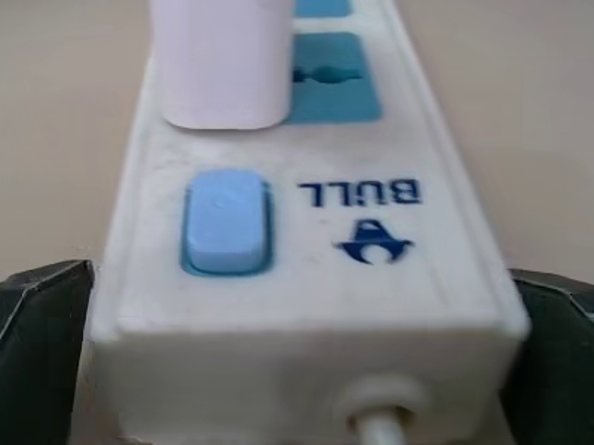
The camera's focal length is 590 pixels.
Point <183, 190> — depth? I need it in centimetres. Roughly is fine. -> 9
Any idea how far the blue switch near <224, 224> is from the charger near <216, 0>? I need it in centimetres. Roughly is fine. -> 4
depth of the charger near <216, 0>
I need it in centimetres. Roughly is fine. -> 9
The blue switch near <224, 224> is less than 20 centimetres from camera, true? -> Yes.
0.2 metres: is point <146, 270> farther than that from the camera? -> No.
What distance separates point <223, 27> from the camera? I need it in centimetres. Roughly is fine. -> 9
